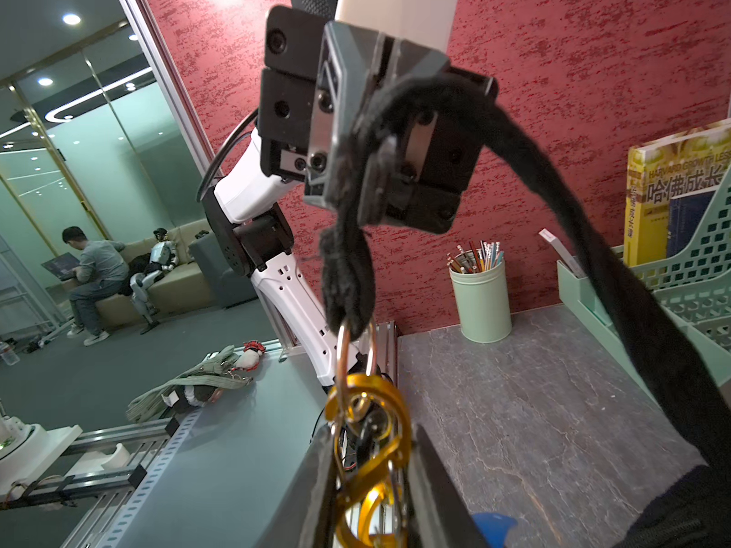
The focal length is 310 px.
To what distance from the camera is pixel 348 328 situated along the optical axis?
0.283ft

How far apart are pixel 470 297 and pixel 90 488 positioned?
82.9cm

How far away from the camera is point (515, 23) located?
532mm

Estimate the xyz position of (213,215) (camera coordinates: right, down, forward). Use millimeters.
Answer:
(-203, -73, 412)

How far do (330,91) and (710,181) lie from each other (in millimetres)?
736

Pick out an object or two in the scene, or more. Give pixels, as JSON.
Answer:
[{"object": "rings", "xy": [342, 353]}, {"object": "strap", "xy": [598, 247]}]

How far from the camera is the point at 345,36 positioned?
3.94 inches

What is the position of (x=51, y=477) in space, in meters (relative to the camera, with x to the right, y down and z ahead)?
(-0.676, 0.409, 0.671)

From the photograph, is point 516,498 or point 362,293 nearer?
point 362,293

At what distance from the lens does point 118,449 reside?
0.677 m

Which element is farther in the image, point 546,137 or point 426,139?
point 546,137

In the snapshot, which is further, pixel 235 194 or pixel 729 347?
pixel 729 347

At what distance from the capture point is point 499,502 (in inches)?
15.69

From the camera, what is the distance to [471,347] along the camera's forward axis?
645mm

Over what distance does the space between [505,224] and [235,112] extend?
2.032 ft

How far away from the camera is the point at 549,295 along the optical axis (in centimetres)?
73.9

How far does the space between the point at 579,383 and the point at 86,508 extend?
0.965 metres

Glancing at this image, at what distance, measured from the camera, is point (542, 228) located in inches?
26.51
